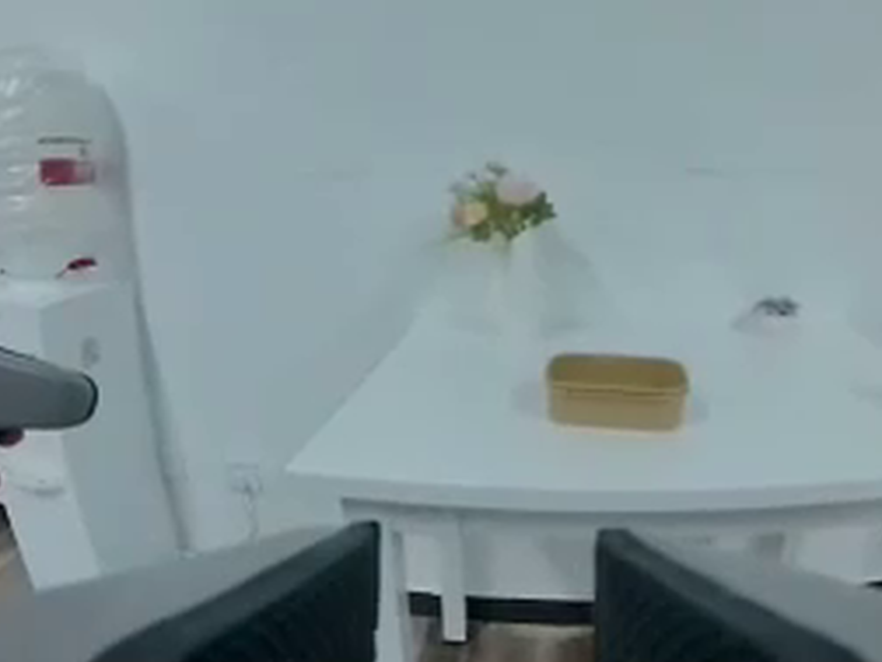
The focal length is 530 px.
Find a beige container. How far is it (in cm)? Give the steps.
Pixel: (635, 394)
Edges: (551, 392), (687, 392)
Span in the image = 687 - 551 = 136 px
Physical span ~ 15.0 cm
Depth = focal length * physical span / span in the image = 530 * 15.0 / 136 = 58.5 cm
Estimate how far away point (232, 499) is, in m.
1.16
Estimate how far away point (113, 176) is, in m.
1.06
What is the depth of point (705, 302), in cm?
100.3
